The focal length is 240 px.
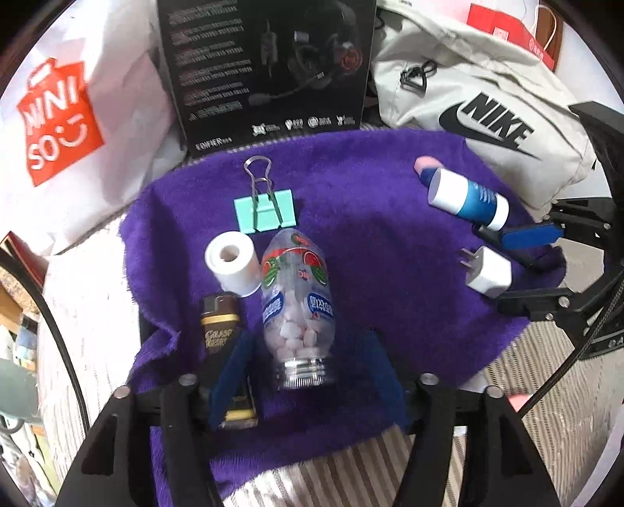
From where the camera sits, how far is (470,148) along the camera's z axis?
8.36 inches

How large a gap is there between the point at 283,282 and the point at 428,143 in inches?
8.96

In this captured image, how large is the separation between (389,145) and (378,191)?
0.059 metres

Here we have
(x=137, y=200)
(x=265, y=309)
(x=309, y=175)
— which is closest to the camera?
(x=265, y=309)

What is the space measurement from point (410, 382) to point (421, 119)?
0.289 metres

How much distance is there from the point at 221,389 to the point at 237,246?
0.266 feet

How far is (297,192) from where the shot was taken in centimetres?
19.3

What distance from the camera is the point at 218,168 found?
0.567ft

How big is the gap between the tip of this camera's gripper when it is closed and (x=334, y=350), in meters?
0.019

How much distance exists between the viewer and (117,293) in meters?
0.151

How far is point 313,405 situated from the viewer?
0.377 ft

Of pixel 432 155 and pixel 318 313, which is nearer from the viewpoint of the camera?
pixel 318 313

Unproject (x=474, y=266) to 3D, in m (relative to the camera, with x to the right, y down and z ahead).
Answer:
(0.123, -0.003, 0.147)

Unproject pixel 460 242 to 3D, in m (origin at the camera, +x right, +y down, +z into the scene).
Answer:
(0.130, -0.024, 0.174)

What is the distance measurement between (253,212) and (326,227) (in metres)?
0.055

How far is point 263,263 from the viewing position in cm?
13.5

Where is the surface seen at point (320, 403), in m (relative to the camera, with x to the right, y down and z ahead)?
(0.007, 0.072, 0.115)

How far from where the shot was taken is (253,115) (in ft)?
0.690

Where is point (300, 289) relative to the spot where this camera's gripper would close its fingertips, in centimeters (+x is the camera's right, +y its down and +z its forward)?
(-0.3, -2.6, -1.9)

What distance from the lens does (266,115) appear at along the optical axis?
21.5cm

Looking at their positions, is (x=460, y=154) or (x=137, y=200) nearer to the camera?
(x=137, y=200)

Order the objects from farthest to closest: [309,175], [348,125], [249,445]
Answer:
1. [348,125]
2. [309,175]
3. [249,445]

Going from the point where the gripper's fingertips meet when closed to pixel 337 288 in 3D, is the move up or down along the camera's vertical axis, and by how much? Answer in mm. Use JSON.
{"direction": "up", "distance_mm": 24}

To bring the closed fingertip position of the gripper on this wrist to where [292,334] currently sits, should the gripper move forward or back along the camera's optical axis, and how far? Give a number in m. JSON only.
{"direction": "back", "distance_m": 0.025}

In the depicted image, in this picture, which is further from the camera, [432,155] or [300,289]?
[432,155]

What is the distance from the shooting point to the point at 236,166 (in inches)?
7.01
